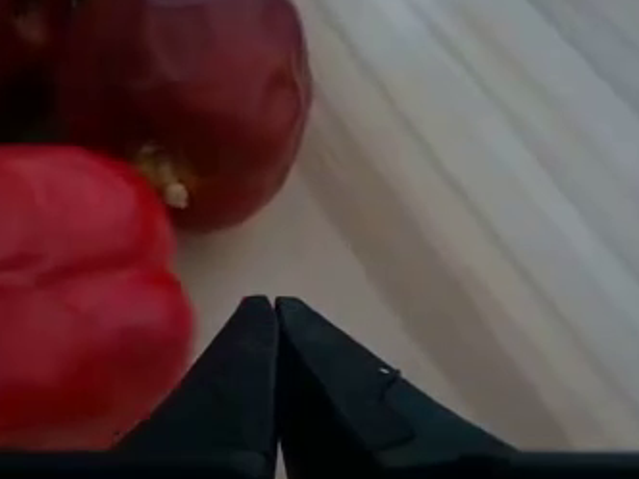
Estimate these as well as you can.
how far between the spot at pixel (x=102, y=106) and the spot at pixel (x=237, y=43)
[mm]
36 mm.
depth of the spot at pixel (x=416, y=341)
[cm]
20.1 cm.
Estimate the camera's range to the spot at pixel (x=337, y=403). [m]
0.070 m.
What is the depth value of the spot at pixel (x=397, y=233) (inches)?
8.6 in.
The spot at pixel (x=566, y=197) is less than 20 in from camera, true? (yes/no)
Yes.
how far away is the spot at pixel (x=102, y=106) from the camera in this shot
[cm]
14.4 cm.
